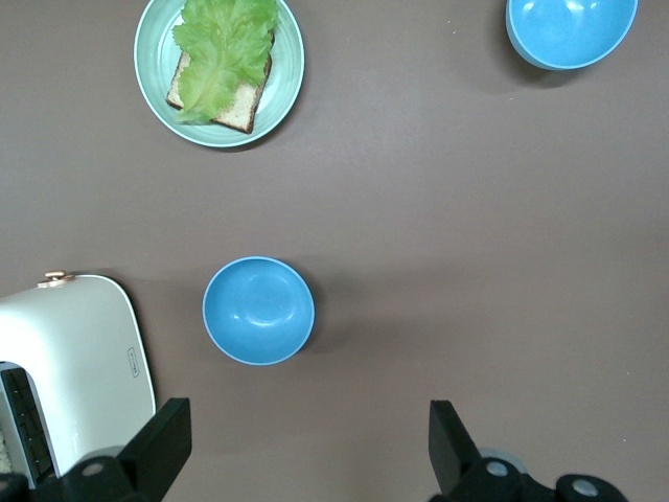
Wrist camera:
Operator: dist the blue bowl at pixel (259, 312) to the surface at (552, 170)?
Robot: 410 millimeters.
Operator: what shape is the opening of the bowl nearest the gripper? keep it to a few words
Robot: round, like a circle
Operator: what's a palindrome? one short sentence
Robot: It's a word or phrase that reads the same forwards and backwards.
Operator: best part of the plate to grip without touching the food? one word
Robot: rim
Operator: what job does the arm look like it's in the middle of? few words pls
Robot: making a sandwich
